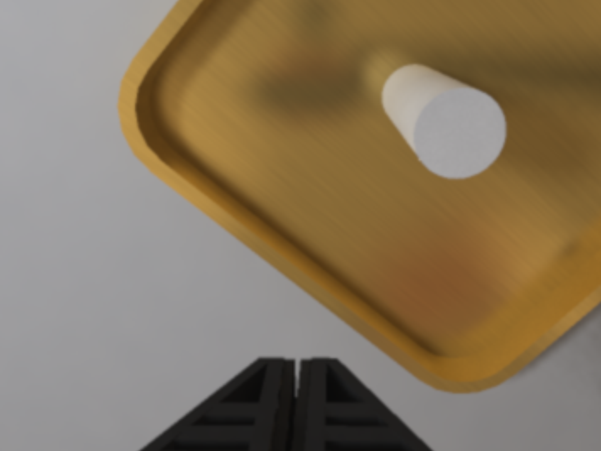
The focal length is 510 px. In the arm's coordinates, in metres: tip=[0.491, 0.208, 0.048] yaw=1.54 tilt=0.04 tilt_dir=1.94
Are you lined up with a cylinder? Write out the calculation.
Cylinder: pixel (444, 120)
Where the gripper would land: (309, 156)
Offset right in the picture ≈ 0.041 m
Offset up in the picture ≈ 0.030 m
Picture right, in the arm's axes = (cos(yaw), sin(yaw)) = (cos(1.54), sin(1.54)) = (0.031, 1.000)
Picture up, in the arm's axes = (-sin(yaw), cos(yaw)) = (-1.000, 0.031)
Move = offset right · picture right + offset up · picture up = 0.041 · (0.031, 1.000) + 0.030 · (-1.000, 0.031) = (-0.029, 0.042) m
Target = tip + move = (0.491, 0.208) + (-0.029, 0.042) = (0.462, 0.250) m
Length of the move = √((-0.029)² + 0.042²) = 0.051 m
Lined up (within 0.02 m)? 0.051 ≥ 0.02, so no
